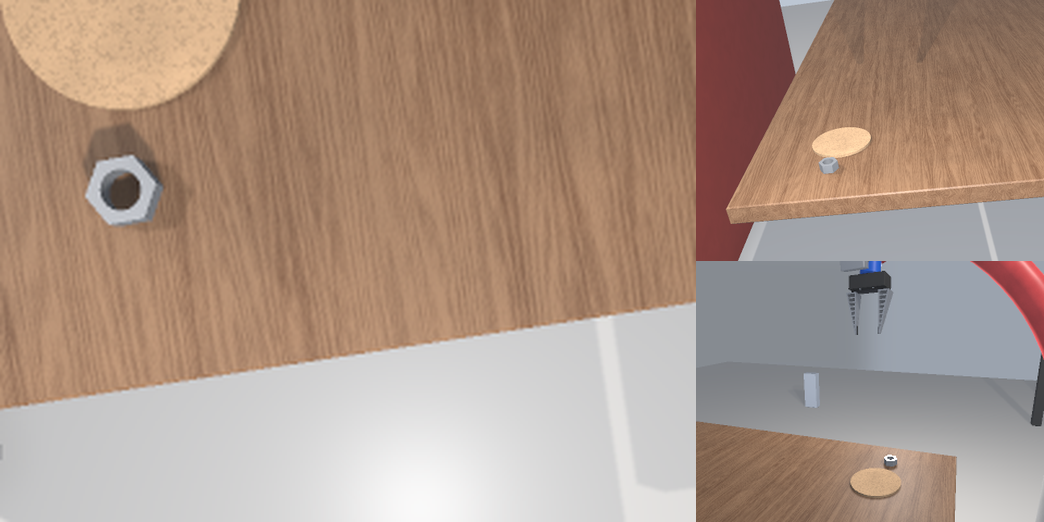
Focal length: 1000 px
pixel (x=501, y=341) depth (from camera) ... 1062 millimetres
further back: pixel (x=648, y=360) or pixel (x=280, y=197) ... Pixel (x=648, y=360)
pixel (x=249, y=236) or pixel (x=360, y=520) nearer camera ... Pixel (x=249, y=236)
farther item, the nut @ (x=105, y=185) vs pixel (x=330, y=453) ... Pixel (x=330, y=453)
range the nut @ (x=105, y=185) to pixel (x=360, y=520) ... 733 millimetres
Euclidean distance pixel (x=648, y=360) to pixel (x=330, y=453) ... 351 millimetres
